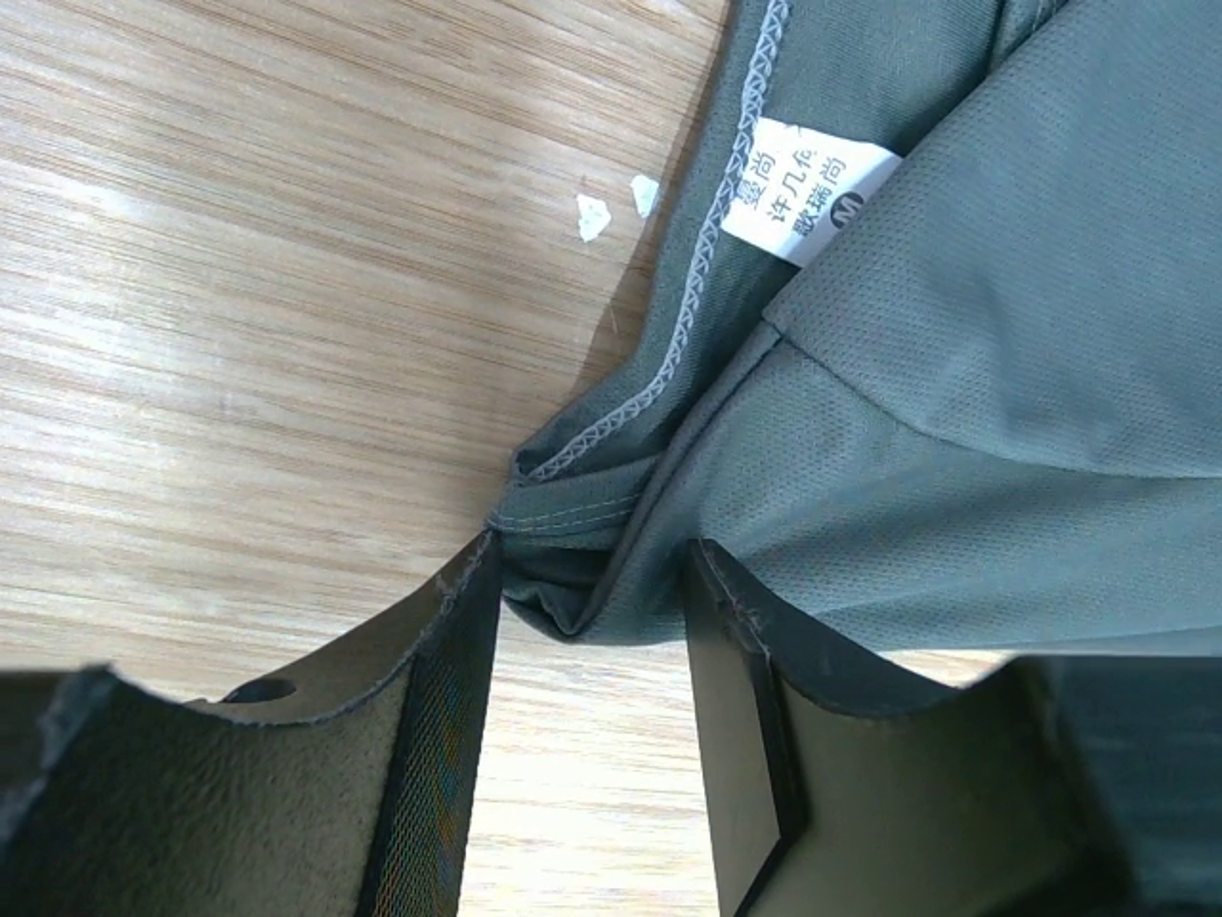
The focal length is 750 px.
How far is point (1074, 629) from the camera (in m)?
0.183
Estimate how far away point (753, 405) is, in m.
0.139
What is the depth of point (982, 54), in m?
0.135
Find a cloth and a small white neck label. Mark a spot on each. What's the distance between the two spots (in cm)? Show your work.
Cloth: pixel (948, 430), depth ≈ 15.2 cm
Small white neck label: pixel (808, 180), depth ≈ 13.3 cm
Offset in the image plane ≈ 5.5 cm
Depth offset = 15.2 − 13.3 = 1.9 cm
Total distance = √(offset in the image plane² + depth offset²) = √(5.5² + 1.9²) = 5.8 cm
